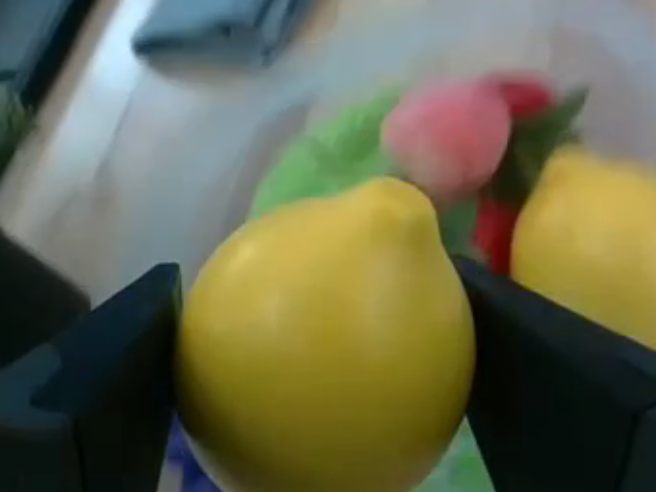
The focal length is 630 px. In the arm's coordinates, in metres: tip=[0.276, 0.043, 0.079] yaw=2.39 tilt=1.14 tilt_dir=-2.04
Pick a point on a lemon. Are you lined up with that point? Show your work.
Lemon: pixel (323, 344)
Where the gripper would land, going straight down: (470, 442)
Gap right in the image ~ 0.011 m (measured in the arm's xy plane; from this camera angle, the point appears left of the landing spot)
Gap up in the image ~ -0.022 m (measured in the arm's xy plane; from this camera angle, the point appears above the landing spot)
Image right, in the arm's axes = (cos(yaw), sin(yaw)) = (cos(2.39), sin(2.39)) = (-0.731, 0.683)
Image up, in the arm's axes = (-sin(yaw), cos(yaw)) = (-0.683, -0.731)
Move = gap right * image right + gap up * image up = 0.011 * (-0.731, 0.683) + (-0.022) * (-0.683, -0.731) = (0.007, 0.024) m
Goal = tip + move = (0.276, 0.043) + (0.007, 0.024) = (0.283, 0.067) m
Distance to move = sqrt(0.007**2 + 0.024**2) = 0.025 m
Lined up (within 0.02 m)? 0.025 >= 0.02, so no
